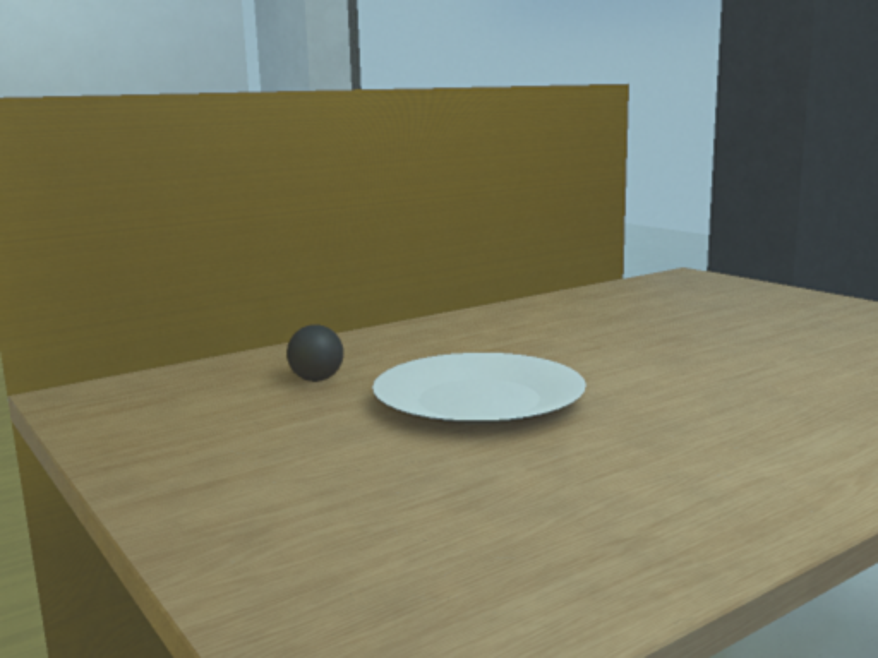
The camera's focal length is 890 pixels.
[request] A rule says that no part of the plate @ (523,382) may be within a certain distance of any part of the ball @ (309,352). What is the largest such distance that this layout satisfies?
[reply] about 6.0 cm
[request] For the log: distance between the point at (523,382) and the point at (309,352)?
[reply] about 24.3 cm
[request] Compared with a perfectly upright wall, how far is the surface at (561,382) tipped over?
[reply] about 68°
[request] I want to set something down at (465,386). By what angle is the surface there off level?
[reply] about 1°
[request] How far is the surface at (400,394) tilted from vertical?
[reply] about 69°
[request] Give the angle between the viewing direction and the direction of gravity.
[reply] about 75°
